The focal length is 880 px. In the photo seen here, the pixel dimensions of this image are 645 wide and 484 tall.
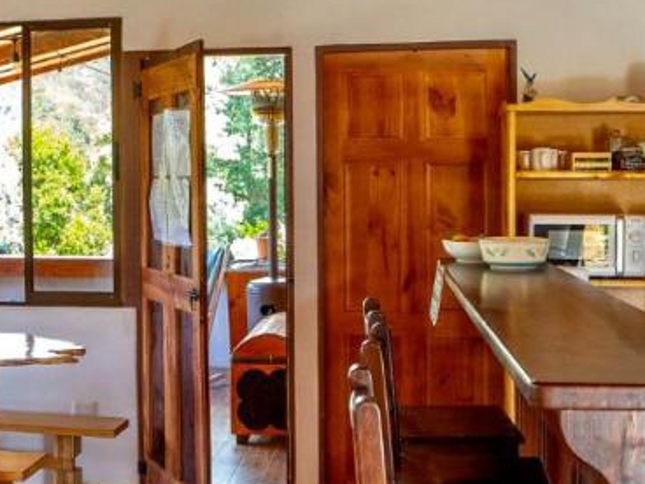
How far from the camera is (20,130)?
14.8ft

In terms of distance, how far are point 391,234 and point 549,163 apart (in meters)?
0.82

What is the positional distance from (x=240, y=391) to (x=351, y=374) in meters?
3.79

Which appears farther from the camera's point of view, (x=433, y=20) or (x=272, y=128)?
(x=272, y=128)

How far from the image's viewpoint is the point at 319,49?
4.29 m

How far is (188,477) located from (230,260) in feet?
12.7

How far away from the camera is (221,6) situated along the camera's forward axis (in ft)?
14.3

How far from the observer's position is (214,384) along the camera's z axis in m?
6.96

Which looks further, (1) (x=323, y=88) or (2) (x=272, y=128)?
(2) (x=272, y=128)

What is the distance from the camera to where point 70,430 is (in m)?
4.11

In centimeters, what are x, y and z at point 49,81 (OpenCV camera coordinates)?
(-146, -86, 453)

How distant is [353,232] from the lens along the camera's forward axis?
172 inches

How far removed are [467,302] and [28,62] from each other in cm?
332

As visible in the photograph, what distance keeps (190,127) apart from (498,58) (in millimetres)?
1547

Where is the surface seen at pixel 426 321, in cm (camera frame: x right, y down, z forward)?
(50, 38, 437)

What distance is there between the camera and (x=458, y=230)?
433 centimetres

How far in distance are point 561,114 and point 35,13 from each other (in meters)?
2.72

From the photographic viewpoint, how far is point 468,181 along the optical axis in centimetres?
432

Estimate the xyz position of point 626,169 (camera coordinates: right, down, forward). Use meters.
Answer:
(1.31, -0.33, 3.92)

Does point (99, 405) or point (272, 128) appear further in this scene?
point (272, 128)

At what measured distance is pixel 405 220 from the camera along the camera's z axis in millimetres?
4347
